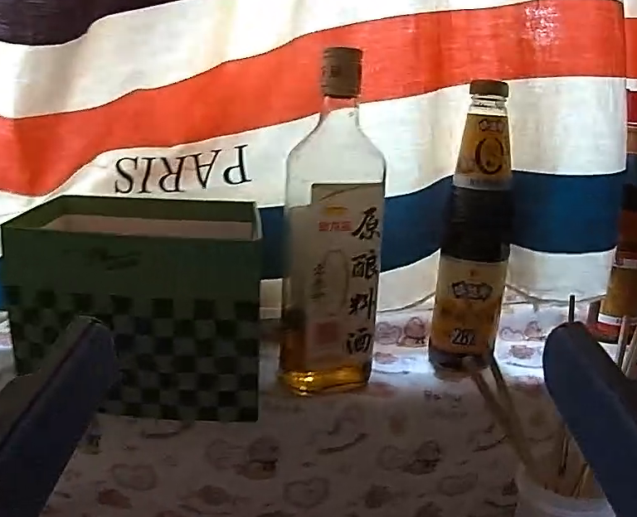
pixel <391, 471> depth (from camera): 391 mm
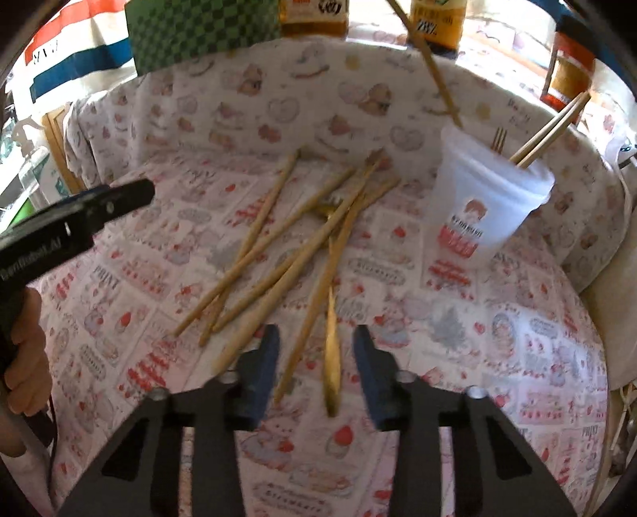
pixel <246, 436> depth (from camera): 109 mm
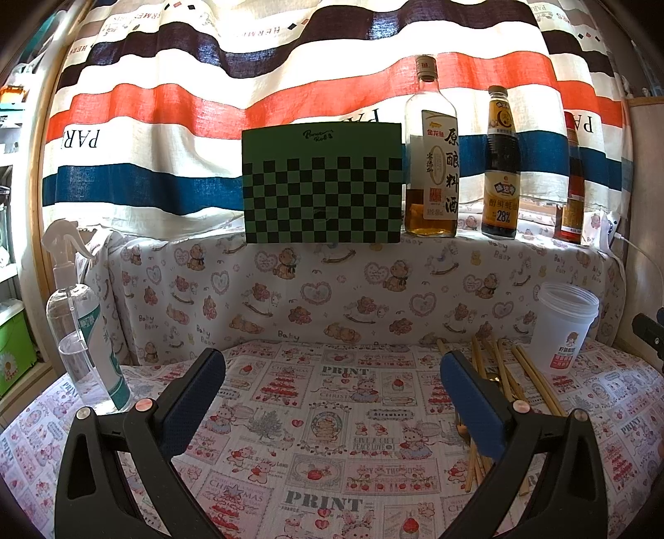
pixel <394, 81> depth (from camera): 283 mm
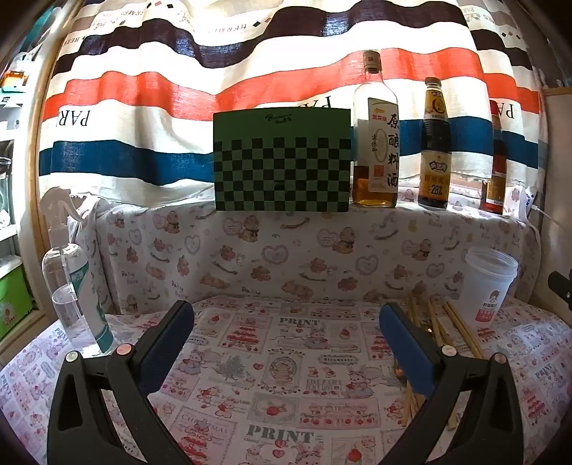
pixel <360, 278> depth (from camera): 312 mm
